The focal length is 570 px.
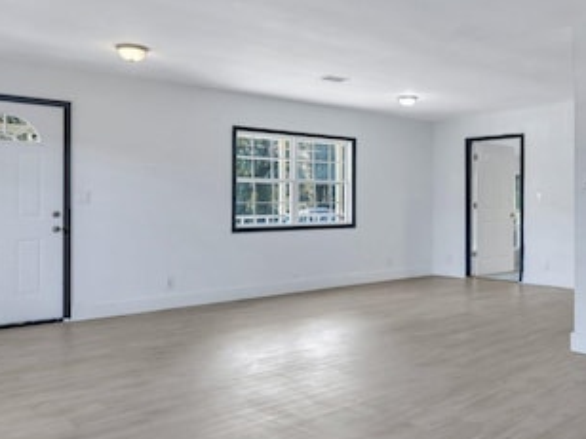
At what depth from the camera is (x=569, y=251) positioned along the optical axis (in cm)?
709

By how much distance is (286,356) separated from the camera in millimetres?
4484

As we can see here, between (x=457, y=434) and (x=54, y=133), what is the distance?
16.1ft

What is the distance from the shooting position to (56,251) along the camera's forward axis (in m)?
6.15

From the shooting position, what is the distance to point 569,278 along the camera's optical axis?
706cm

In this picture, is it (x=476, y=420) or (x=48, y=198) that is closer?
(x=476, y=420)

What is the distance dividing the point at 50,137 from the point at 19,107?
0.36 metres

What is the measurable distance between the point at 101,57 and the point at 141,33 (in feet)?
3.40

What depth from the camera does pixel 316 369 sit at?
13.4 ft

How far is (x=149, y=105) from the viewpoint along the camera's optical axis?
6.60 meters

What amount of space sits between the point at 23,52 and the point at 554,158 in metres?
6.01

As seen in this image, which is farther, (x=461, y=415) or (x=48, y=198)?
(x=48, y=198)

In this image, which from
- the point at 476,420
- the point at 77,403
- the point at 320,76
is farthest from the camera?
the point at 320,76

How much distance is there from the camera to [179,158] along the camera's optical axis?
22.3ft

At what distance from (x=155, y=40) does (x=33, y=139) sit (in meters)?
1.85

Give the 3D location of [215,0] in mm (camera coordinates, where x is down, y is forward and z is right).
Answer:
(-1434, 3915, -470)

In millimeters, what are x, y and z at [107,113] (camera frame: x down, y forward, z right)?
(-1095, 6376, -1812)

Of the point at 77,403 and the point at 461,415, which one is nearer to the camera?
the point at 461,415

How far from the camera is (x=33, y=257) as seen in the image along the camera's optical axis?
19.9 ft

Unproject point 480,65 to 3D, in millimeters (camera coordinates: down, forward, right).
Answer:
(-1482, 5238, 1800)

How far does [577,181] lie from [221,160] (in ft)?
13.9

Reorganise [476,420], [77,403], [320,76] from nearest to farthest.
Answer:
[476,420] < [77,403] < [320,76]

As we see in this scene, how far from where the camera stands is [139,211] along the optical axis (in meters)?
6.57
